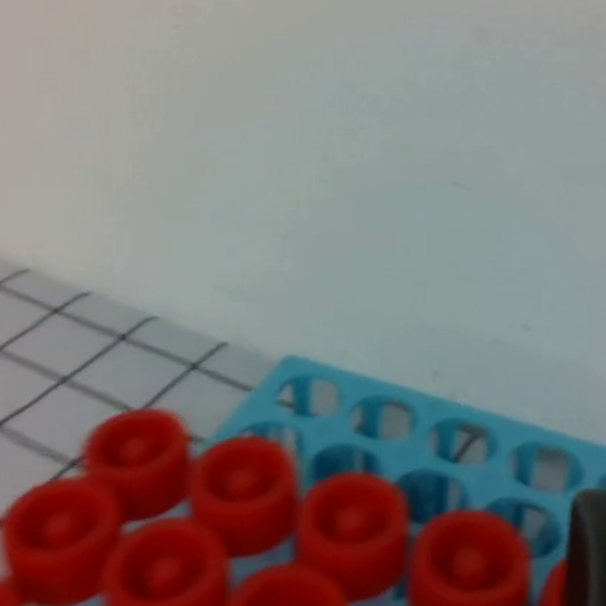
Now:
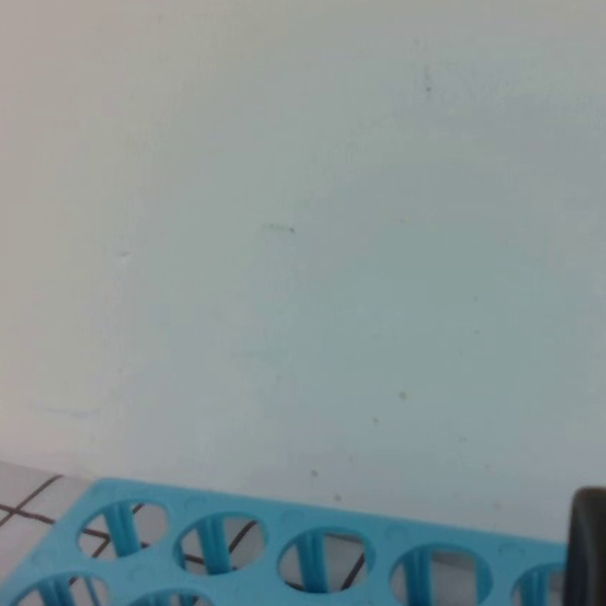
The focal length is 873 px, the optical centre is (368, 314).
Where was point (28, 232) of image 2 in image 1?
[241, 153]
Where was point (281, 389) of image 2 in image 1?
[425, 306]
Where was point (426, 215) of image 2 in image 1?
[575, 194]
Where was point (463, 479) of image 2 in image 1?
[560, 396]
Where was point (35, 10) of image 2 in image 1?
out of view
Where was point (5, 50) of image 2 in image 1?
[255, 11]
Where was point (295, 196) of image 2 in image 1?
[470, 162]
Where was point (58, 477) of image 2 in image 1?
[225, 344]
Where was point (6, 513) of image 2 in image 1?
[187, 367]
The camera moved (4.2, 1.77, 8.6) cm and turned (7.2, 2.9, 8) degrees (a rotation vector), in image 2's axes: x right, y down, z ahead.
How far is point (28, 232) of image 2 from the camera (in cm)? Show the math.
In image 1: (241, 153)
Lens distortion: small
Corrected for the turn = (241, 153) rotated by (-7.2, -2.9, -8) degrees = (184, 285)
Disparity in x = 184 − 28 = 156 px
Pixels from centre = 184 − 368 = -184 px
Depth = (focal length × move right − pixels from centre × move ahead) / disparity = (873 × 4.2 − (-184) × 8.6) / 156 = (3666.6 − (-1582.4)) / 156 = 5249 / 156 = 33.6 cm
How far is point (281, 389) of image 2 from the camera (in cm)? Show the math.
In image 1: (425, 306)
Lens distortion: small
Corrected for the turn = (425, 306) rotated by (-7.2, -2.9, -8) degrees = (387, 411)
Disparity in x = 387 − 281 = 106 px
Pixels from centre = 387 − 368 = 19 px
Depth = (focal length × move right − pixels from centre × move ahead) / disparity = (873 × 4.2 − 19 × 8.6) / 106 = (3666.6 − 163.4) / 106 = 3503.2 / 106 = 33.0 cm
